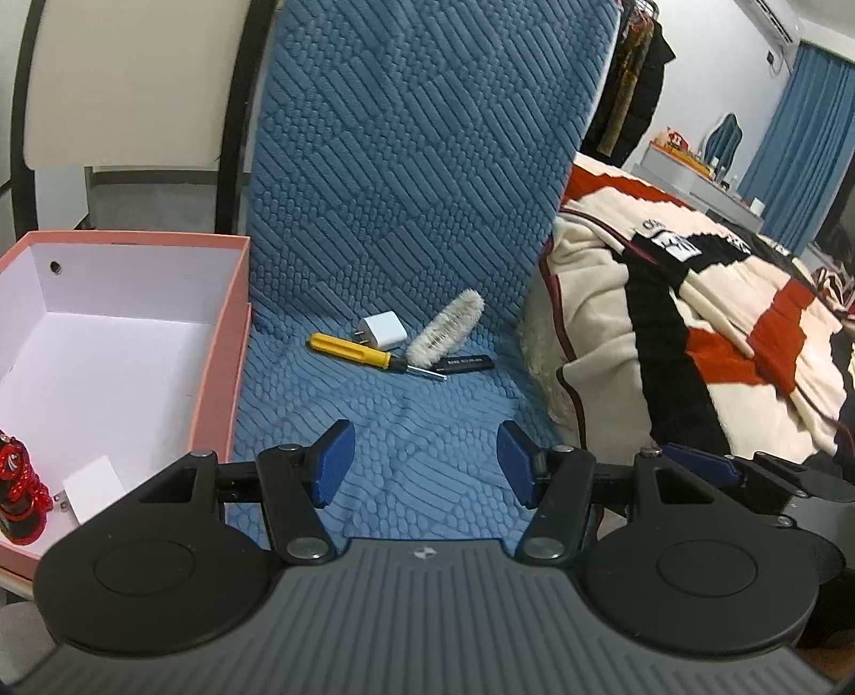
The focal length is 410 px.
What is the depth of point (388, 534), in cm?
29.8
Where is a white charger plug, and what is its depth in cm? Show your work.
Pixel: (382, 332)
Edges: (373, 315), (385, 351)
Span in pixels = √((385 - 373)² + (351 - 315)²) = 38 px
True span ≈ 4.5 cm
Distance = focal length × true span / span in pixels = 410 × 4.5 / 38 = 48.6 cm
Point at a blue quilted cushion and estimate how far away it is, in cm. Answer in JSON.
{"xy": [405, 213], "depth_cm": 42.2}
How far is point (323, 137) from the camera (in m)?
0.349
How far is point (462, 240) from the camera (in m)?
0.458
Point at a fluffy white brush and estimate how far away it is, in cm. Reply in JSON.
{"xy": [444, 326], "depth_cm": 47.3}
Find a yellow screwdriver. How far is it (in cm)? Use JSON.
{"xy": [369, 356], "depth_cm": 44.1}
